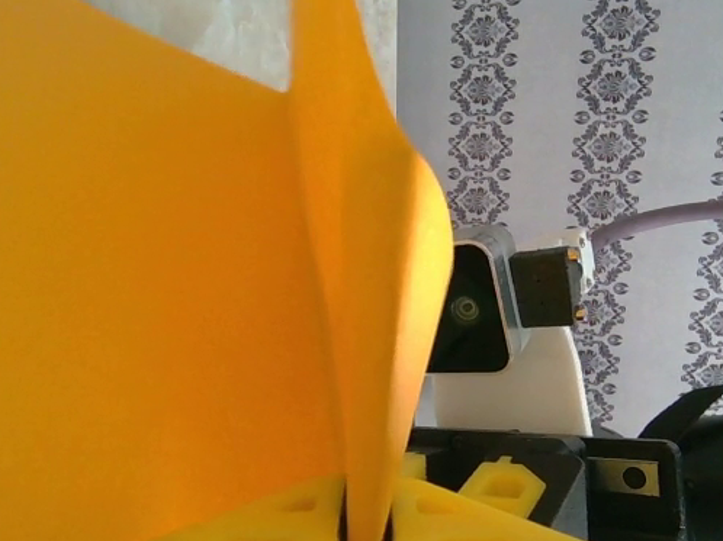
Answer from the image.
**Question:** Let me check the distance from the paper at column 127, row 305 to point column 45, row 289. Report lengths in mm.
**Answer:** Approximately 24 millimeters.

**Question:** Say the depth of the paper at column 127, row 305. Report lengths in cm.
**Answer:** Approximately 18.3 centimeters.

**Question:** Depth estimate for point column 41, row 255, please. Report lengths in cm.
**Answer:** Approximately 16.9 centimeters.

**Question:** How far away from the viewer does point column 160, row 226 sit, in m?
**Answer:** Approximately 0.194 meters.

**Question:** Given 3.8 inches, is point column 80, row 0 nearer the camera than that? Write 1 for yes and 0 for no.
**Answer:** 0

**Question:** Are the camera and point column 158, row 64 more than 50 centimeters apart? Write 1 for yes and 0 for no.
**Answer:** 0

